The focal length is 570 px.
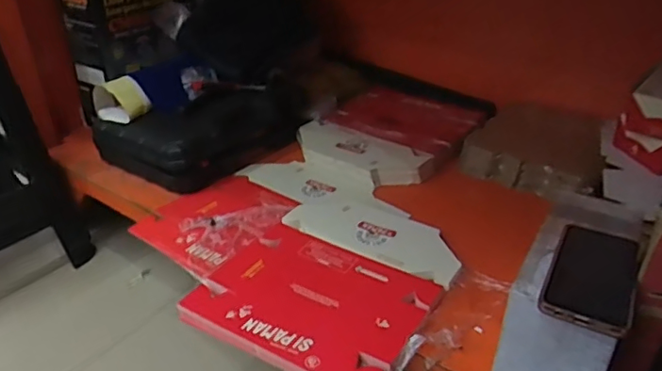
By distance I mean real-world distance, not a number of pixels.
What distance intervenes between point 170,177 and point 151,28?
1.228ft

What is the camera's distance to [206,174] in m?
1.050

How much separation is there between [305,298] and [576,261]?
1.123 ft

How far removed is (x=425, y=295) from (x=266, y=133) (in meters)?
0.545

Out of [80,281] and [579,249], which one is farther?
[80,281]

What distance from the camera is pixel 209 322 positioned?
0.726 meters

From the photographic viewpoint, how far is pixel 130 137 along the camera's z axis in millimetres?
1043

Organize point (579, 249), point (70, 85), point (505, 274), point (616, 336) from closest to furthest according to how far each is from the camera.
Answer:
point (616, 336) → point (579, 249) → point (505, 274) → point (70, 85)

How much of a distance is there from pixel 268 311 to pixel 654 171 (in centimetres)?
59.0

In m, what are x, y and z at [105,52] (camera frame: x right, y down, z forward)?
(-0.455, -0.269, 1.146)

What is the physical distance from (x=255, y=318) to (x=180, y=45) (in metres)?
0.744

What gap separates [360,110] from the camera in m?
1.219

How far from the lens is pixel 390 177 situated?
1061 mm

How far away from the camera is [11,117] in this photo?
1.018 m

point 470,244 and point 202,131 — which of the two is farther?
point 202,131

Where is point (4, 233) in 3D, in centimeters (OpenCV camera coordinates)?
(-60.6, 9.0, 105.6)

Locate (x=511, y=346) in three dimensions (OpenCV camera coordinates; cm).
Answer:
(18.8, 16.8, 59.1)

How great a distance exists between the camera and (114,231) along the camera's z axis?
1226mm

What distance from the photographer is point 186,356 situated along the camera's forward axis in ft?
2.924

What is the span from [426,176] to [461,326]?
37.9cm

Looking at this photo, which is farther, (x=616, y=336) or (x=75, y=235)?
(x=75, y=235)

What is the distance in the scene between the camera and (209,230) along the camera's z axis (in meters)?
0.900

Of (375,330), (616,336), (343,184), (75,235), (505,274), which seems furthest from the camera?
(75,235)
